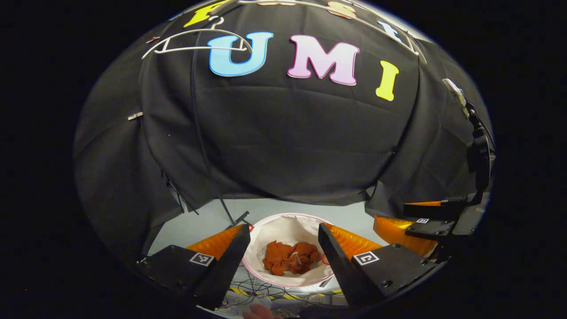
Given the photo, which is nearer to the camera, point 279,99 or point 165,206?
point 279,99

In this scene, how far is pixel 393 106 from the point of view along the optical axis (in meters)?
0.595

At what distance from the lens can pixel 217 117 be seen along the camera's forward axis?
630mm

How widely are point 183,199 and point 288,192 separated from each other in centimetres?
87.9

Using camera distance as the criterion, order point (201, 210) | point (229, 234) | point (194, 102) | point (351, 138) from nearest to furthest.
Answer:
point (229, 234)
point (194, 102)
point (351, 138)
point (201, 210)

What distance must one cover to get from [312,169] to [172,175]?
1007 millimetres

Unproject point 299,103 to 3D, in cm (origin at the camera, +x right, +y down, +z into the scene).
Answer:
(7.8, -31.2, 61.2)

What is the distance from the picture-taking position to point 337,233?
0.119 m

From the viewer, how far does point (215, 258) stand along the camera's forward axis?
70 millimetres

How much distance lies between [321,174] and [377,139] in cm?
46.1

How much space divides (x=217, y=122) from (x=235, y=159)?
276 mm

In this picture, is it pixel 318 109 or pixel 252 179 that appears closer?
pixel 318 109

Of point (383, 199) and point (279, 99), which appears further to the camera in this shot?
point (383, 199)

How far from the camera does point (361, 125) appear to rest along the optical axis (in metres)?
0.687

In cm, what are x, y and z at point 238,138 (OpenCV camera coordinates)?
(-23.2, -14.4, 71.8)

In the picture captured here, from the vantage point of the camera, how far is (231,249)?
0.092m

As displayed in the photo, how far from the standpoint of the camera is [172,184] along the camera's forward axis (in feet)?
2.703

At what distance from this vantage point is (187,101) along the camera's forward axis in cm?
55.3

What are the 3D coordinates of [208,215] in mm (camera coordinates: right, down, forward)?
(-634, 521, 1009)

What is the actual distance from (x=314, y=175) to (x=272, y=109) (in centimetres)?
55.5

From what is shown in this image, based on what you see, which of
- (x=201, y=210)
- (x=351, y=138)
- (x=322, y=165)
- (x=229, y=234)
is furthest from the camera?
(x=201, y=210)

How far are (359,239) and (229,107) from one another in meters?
0.715

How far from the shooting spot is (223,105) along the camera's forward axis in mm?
595
